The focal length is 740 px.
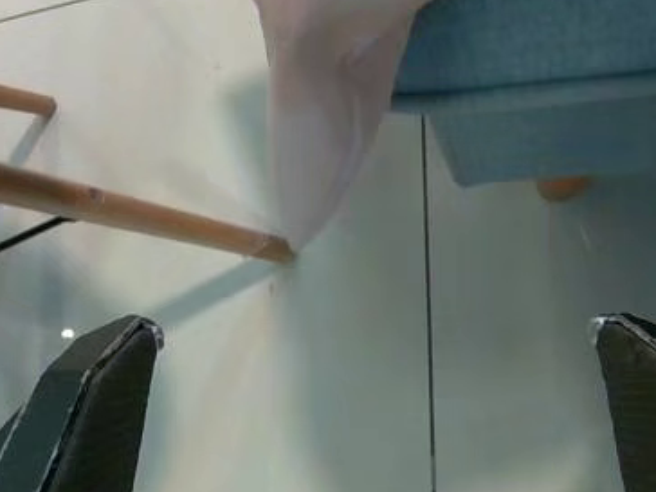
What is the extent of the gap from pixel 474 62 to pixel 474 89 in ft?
0.055

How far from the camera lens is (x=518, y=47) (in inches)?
10.48

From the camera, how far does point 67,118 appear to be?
81.4 centimetres

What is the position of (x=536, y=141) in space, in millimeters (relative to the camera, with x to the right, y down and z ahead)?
(107, -53, 380)

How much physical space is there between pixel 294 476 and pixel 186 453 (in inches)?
3.98

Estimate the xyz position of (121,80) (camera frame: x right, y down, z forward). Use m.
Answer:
(-0.223, -0.179, 0.807)

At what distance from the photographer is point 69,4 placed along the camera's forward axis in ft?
2.888

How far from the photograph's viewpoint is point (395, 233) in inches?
24.81

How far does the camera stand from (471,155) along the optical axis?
416 mm

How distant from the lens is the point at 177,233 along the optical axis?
0.551 m

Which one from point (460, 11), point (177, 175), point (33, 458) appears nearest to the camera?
point (33, 458)

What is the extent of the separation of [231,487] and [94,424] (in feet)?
1.802

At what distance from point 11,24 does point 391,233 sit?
1.890 ft

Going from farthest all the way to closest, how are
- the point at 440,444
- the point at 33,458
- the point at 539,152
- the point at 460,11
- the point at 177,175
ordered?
1. the point at 177,175
2. the point at 440,444
3. the point at 539,152
4. the point at 460,11
5. the point at 33,458

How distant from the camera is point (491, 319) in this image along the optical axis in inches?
22.84

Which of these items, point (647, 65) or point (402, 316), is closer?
point (647, 65)

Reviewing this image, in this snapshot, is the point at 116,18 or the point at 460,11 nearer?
the point at 460,11

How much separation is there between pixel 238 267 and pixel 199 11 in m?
0.302

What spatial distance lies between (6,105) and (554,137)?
0.641 m

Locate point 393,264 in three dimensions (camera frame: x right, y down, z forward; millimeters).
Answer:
(55, 15, 620)

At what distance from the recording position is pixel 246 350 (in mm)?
635

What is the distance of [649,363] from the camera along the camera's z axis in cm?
9.5
